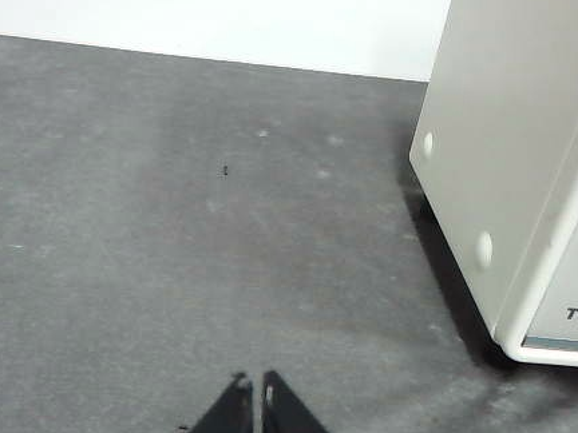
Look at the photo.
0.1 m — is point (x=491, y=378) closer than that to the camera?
No
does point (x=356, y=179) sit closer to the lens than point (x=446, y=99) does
No
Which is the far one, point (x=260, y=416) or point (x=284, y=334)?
I'd go with point (x=284, y=334).
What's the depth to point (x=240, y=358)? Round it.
That's 0.29 m.
